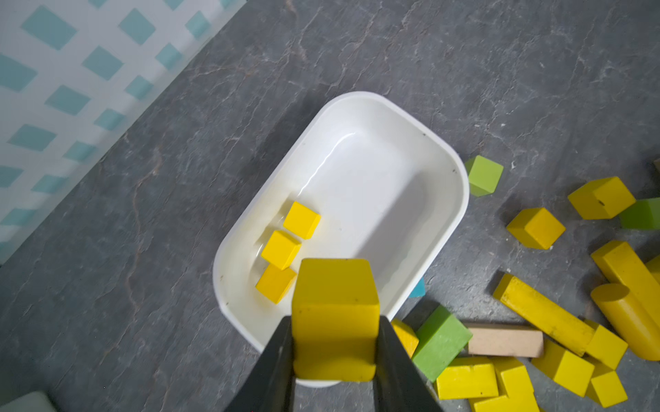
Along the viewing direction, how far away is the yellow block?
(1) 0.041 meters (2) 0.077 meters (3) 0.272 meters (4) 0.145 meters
2
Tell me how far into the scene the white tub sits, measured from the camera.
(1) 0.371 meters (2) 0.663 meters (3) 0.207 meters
3
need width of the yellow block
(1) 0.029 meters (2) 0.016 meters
1
